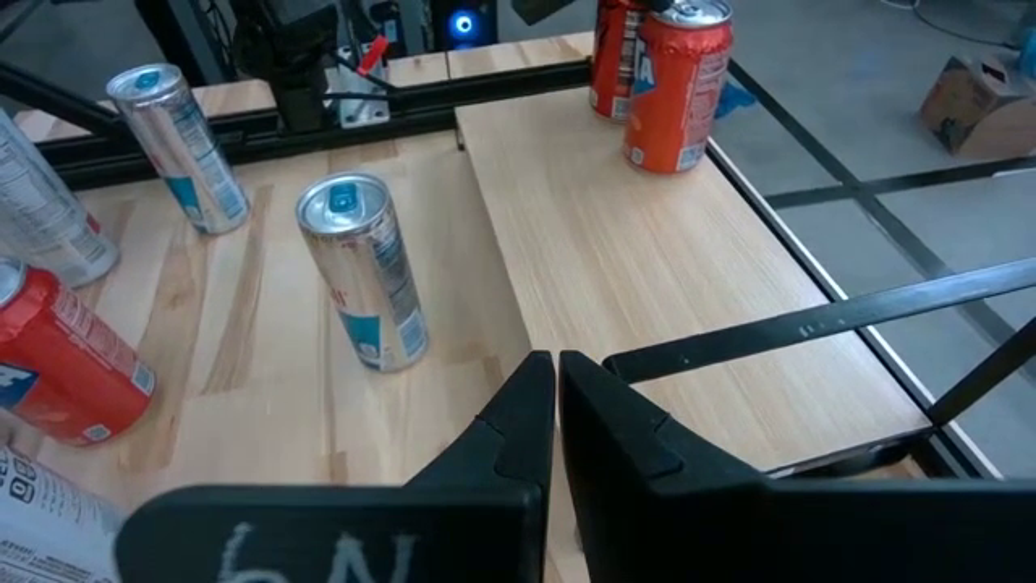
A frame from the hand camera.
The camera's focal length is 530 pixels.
Prompt: Judging by the image, how wide do you think the silver beverage can @ (x=343, y=211) is in centimetres?
Response: 4.7

Prompt: dist the silver beverage can @ (x=343, y=211) to the red can @ (x=685, y=41) in centimetres?
Response: 25.0

Prompt: Which is nearer to the camera, would you say: the drink can @ (x=52, y=234) or the silver beverage can @ (x=343, y=211)?
Response: silver beverage can

